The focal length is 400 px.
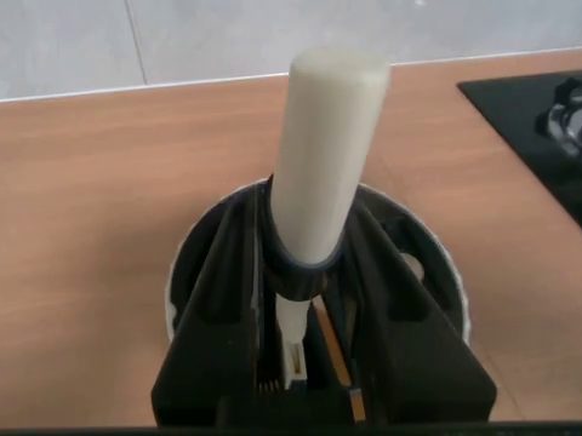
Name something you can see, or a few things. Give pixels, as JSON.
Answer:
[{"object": "thin orange-brown stick", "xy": [329, 345]}]

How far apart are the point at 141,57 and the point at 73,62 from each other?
0.325 feet

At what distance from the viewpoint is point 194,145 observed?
1.836ft

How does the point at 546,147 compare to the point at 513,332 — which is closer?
the point at 513,332

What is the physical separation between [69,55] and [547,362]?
690 mm

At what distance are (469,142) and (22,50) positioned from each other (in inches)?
24.44

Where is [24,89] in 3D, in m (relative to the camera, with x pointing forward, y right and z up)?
(0.591, -0.413, 0.201)

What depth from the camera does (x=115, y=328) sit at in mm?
383

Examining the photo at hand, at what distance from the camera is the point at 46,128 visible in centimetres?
55.3

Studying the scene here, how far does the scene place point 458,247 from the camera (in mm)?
431

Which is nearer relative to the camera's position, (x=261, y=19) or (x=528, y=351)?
(x=528, y=351)

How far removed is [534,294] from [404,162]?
193mm

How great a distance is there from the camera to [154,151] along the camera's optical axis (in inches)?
21.50

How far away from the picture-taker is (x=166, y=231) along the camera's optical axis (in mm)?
464

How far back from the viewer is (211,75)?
0.64 m

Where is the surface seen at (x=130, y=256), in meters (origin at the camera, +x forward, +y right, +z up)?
(0.437, -0.181, -0.043)

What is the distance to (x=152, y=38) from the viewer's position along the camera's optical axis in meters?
0.57
